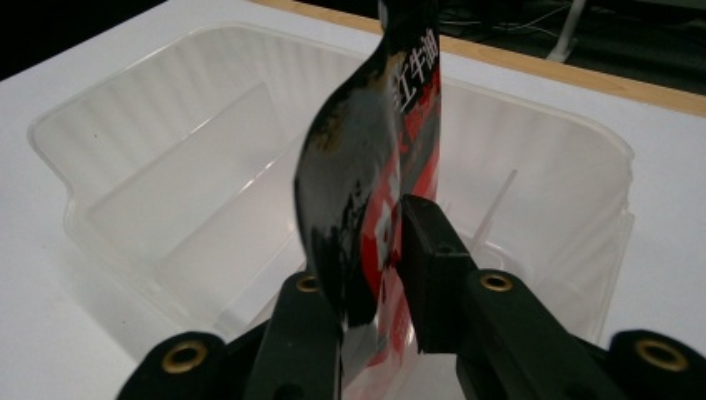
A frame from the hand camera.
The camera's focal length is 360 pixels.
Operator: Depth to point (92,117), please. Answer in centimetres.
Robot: Point (92,117) sits about 18.5 cm away.
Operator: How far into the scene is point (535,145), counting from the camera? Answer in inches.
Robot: 6.1 in.
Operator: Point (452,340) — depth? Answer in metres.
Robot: I'd say 0.078 m.
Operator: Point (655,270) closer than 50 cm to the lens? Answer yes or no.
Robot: Yes.
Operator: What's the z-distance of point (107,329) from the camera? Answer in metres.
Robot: About 0.198 m.
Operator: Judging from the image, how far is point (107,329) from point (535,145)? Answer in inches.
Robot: About 9.4 in, straight-line.
